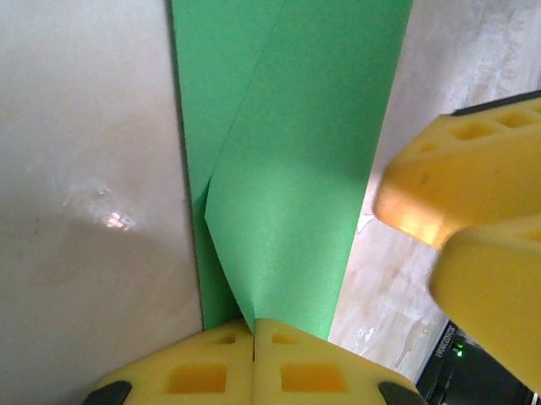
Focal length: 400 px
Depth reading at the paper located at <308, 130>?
8.9 centimeters
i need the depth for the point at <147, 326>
7.0 centimeters
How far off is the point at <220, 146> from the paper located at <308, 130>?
2.5 centimeters
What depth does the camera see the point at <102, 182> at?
5.5 centimeters
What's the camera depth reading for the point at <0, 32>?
4.0 centimeters
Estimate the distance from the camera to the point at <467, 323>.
7.1 centimeters
